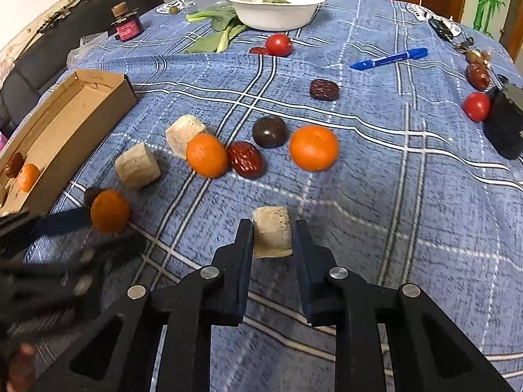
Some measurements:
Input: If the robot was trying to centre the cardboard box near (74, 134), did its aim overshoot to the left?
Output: no
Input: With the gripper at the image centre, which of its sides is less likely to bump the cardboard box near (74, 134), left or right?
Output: right
